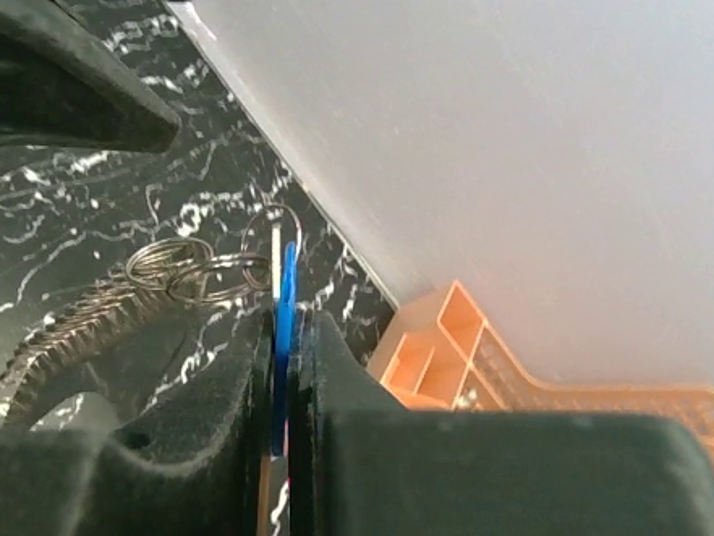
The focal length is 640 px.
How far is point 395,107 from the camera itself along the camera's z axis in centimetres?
70.5

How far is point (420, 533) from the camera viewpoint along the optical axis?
37 mm

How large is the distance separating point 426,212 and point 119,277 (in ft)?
1.218

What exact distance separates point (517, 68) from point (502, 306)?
0.933 ft

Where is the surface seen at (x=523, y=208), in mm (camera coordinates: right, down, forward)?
(183, -67, 712)

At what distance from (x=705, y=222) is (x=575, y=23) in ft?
0.777

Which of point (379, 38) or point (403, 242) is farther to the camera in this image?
point (403, 242)

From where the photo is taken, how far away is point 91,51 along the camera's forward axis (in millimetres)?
101

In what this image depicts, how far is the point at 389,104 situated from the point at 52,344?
42.9 centimetres

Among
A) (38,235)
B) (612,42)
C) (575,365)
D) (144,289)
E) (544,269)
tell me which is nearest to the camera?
(38,235)

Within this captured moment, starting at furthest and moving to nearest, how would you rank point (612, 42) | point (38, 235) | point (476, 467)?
point (612, 42), point (38, 235), point (476, 467)

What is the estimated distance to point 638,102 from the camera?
61.6cm

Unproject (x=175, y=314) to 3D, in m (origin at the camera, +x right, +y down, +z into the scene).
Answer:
(-0.161, 0.041, 0.560)

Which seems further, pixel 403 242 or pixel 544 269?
pixel 403 242

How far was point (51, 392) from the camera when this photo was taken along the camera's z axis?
45.4cm

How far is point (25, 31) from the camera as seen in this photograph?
0.089 metres

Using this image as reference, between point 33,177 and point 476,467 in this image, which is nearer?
point 476,467

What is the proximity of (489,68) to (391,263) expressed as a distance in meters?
0.268

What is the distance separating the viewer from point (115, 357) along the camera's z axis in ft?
1.646

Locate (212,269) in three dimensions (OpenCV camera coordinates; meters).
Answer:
(-0.134, 0.001, 0.586)

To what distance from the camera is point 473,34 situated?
639 mm

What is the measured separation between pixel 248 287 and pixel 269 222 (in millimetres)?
108

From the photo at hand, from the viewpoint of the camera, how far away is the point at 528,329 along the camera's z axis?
78.4cm
